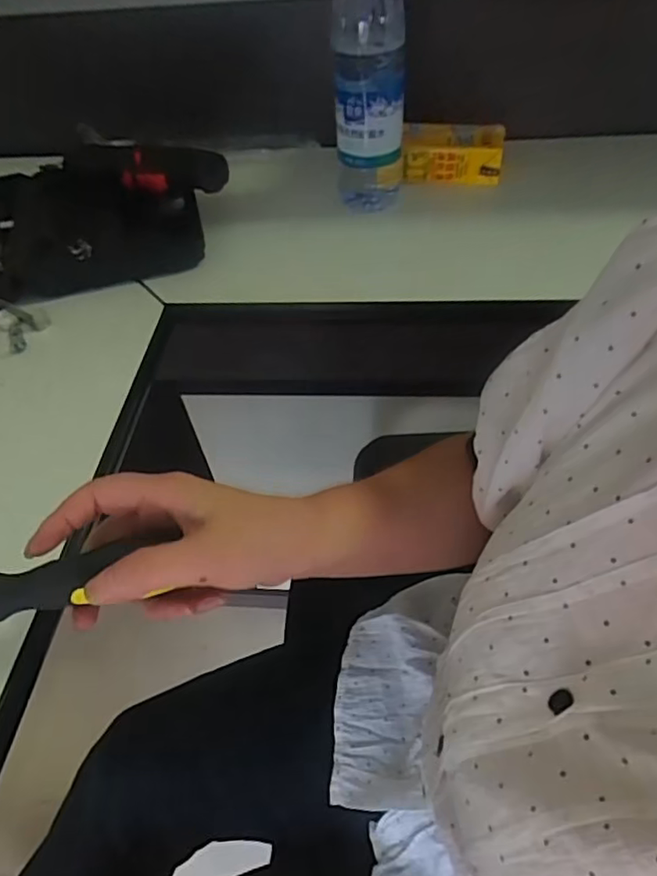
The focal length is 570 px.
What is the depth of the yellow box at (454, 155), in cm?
58.6
